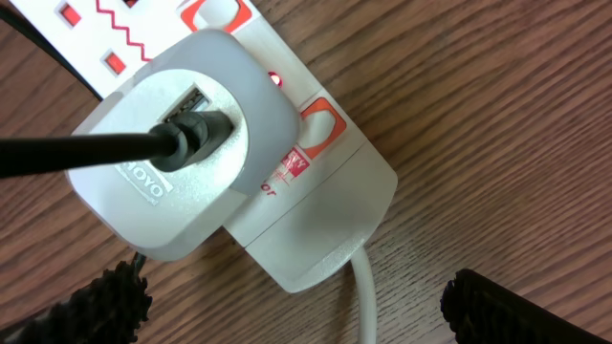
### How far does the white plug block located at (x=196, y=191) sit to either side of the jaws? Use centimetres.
left by 2.9 centimetres

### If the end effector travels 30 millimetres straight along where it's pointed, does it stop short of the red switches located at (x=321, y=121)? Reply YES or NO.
YES

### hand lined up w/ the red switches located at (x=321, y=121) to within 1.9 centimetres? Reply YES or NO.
NO

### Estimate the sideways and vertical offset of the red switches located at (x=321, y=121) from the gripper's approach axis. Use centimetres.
right by 0.7 centimetres, then up by 3.9 centimetres

